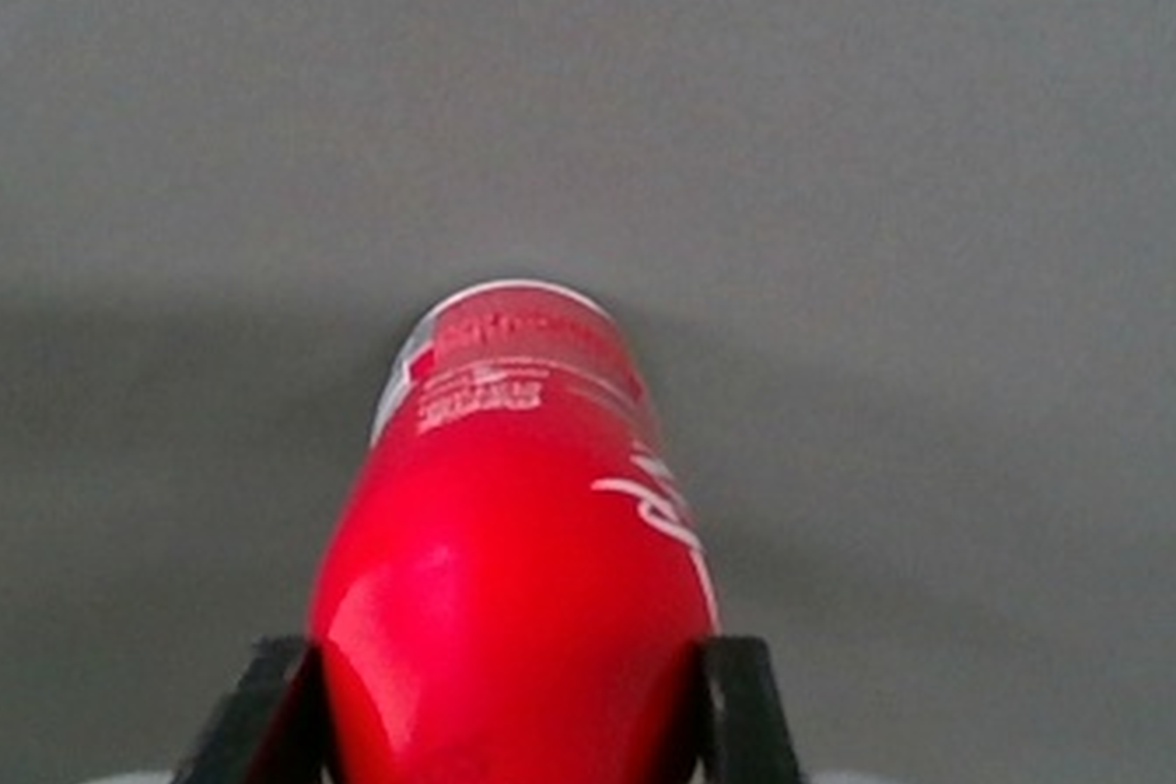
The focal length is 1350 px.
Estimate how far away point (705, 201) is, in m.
0.268
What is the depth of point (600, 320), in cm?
26.0
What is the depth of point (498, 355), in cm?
20.9
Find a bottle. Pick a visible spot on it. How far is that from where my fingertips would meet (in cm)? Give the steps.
Where the fingertips would meet: pixel (492, 706), depth ≈ 15.5 cm
Bottle: pixel (509, 607), depth ≈ 13.9 cm
Forward = object depth − fingertip depth = 13.9 − 15.5 = -1.6 cm
Right of the fingertips ≈ 0.3 cm
Down from the fingertips ≈ -1.6 cm
Total distance = √(forward² + right² + down²) = √((-1.6)² + 0.3² + (-1.6)²) = 2.3 cm
